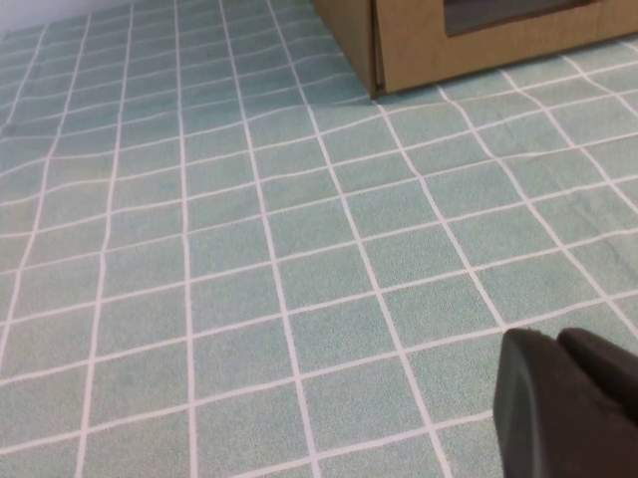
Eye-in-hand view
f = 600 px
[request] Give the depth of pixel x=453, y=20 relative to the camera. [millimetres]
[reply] 411 millimeters
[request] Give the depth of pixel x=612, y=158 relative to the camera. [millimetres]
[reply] 351 millimeters
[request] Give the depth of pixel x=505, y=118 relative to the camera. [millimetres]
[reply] 396 millimeters
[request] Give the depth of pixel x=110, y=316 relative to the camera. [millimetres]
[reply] 313 millimeters
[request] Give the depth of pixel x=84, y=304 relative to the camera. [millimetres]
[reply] 322 millimeters
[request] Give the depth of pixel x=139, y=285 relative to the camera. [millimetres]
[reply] 327 millimeters
